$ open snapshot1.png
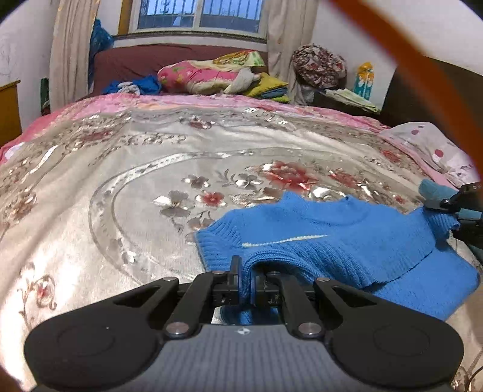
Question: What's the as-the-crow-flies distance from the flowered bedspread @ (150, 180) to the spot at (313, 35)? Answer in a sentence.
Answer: The Euclidean distance from the flowered bedspread @ (150, 180) to the spot at (313, 35) measures 239.2 cm.

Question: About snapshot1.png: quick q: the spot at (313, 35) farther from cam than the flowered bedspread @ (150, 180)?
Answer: Yes

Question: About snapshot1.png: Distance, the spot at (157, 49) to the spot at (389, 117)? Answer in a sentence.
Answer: The segment joining the spot at (157, 49) and the spot at (389, 117) has a length of 188.5 cm.

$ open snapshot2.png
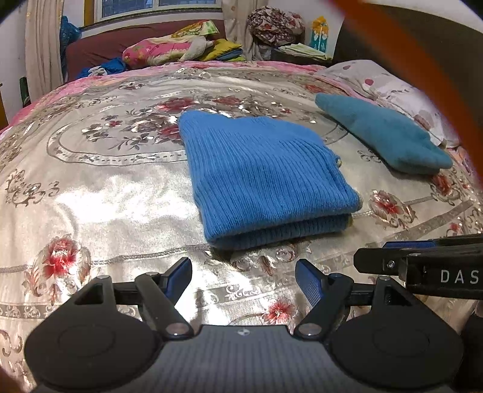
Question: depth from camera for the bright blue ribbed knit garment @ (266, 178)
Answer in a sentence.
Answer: Looking through the camera, the bright blue ribbed knit garment @ (266, 178) is about 20.9 cm away.

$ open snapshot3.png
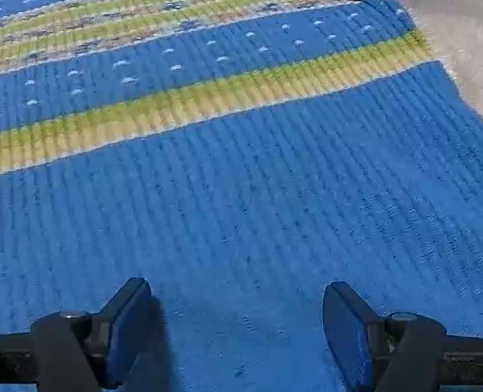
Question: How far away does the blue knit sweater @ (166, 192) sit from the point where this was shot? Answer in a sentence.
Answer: The distance from the camera to the blue knit sweater @ (166, 192) is 19.2 cm.

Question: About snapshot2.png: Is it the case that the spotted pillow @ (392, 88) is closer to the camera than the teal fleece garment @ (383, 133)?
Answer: No

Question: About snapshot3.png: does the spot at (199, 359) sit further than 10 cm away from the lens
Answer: Yes

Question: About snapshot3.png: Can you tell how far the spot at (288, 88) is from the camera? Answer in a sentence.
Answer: By my estimate, the spot at (288, 88) is 22.6 cm from the camera.

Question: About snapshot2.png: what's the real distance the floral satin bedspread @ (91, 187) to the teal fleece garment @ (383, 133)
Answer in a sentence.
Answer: Measured point to point, the floral satin bedspread @ (91, 187) and the teal fleece garment @ (383, 133) are 48.1 cm apart.

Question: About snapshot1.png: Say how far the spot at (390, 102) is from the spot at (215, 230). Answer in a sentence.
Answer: Taking depth into account, the spot at (390, 102) and the spot at (215, 230) are 159.0 cm apart.

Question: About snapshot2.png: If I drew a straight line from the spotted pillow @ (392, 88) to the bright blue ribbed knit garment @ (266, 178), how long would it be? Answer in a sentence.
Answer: Between the spotted pillow @ (392, 88) and the bright blue ribbed knit garment @ (266, 178), the distance is 80.6 cm.

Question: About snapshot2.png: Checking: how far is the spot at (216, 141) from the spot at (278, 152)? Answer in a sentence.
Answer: The estimated distance from the spot at (278, 152) to the spot at (216, 141) is 7.0 cm.

